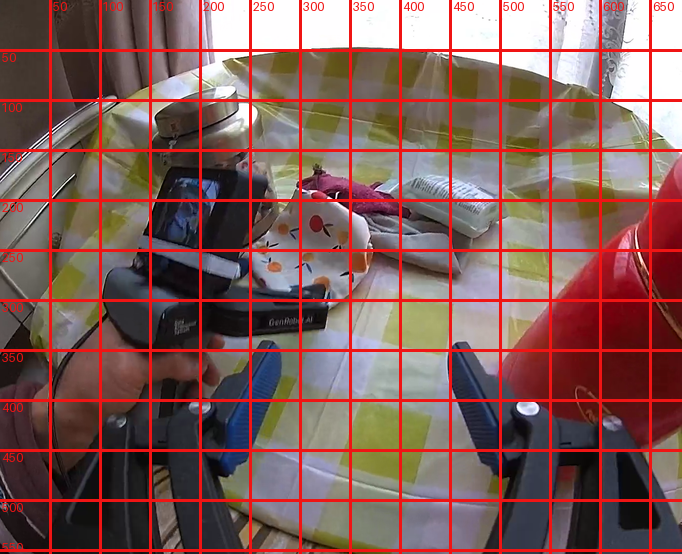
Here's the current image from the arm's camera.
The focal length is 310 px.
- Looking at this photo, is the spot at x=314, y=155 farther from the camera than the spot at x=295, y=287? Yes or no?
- Yes.
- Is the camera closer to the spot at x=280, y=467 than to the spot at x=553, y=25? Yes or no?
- Yes.
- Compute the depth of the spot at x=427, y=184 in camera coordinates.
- The spot at x=427, y=184 is at a depth of 13.0 inches.
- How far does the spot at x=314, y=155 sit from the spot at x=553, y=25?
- In the real scene, the spot at x=553, y=25 and the spot at x=314, y=155 are separated by 19.1 inches, point to point.
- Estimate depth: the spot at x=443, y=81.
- The photo places the spot at x=443, y=81 at a depth of 16.6 inches.
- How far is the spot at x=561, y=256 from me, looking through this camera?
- Measured from the camera, the spot at x=561, y=256 is 12.1 inches away.
